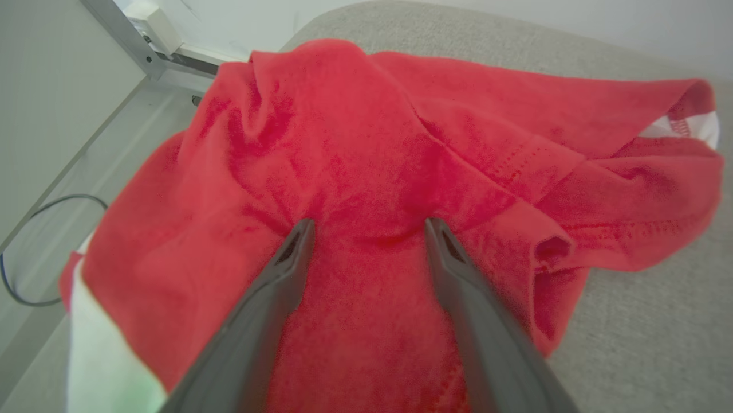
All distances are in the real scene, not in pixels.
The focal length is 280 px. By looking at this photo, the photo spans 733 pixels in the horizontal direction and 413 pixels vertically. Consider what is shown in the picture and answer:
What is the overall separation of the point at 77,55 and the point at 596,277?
79.2cm

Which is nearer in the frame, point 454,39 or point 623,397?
point 623,397

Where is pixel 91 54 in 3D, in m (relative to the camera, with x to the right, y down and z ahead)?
(-0.523, -0.312, 0.491)

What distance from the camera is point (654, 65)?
6.75 inches

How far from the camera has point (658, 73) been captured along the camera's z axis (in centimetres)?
16.7

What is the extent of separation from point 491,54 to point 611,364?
181 millimetres

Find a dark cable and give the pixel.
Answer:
[20, 300]

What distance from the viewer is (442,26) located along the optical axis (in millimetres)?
202

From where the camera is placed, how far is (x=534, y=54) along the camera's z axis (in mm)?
178

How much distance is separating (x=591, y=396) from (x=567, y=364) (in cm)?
1.2

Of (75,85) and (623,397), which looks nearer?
(623,397)

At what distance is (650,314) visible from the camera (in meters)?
0.099

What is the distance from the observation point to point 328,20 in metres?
0.222

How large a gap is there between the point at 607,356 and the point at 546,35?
0.206 m

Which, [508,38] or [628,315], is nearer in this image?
[628,315]

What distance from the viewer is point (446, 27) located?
20.1 cm

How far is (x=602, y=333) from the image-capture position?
0.097m

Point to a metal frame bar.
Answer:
(126, 35)

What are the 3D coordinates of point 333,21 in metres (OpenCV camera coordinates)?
(-0.027, -0.159, 0.219)

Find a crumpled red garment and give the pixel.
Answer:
(367, 143)
